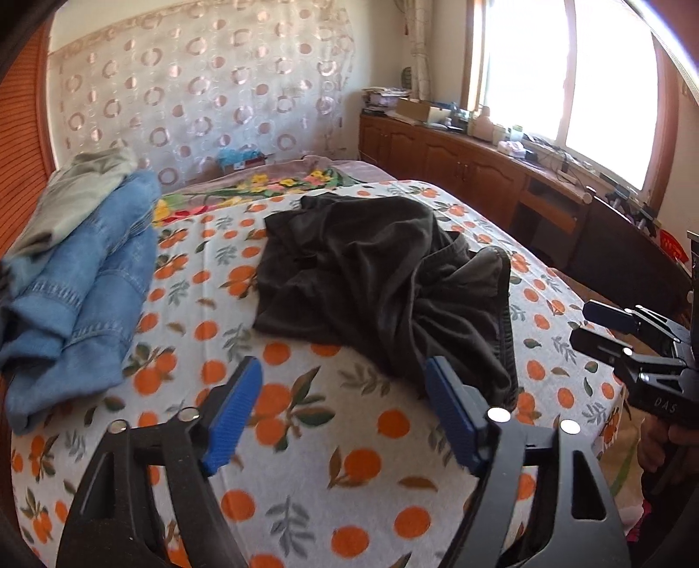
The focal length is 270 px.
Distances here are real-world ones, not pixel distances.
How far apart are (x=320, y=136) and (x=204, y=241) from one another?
1.906 meters

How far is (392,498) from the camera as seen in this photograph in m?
0.123

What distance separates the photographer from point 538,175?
923 mm

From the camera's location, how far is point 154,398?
0.154 meters

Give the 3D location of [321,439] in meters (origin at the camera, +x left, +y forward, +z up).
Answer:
(0.014, 0.150, -0.089)

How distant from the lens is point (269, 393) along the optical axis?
0.171m

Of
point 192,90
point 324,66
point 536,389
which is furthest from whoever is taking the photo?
point 324,66

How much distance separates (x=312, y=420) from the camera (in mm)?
159

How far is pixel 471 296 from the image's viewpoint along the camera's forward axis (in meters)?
0.207

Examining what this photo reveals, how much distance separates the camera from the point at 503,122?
125.7 cm

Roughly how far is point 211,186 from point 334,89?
1.286 metres

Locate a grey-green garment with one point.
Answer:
(73, 191)

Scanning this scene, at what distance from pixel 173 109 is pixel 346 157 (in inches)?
55.33

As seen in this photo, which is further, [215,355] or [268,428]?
[215,355]

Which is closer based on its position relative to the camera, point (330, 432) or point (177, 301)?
point (330, 432)

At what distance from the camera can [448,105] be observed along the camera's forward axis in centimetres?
145.3

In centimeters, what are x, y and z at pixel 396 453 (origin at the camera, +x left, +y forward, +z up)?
(-3.2, 14.4, -9.8)

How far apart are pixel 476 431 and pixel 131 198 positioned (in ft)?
1.126
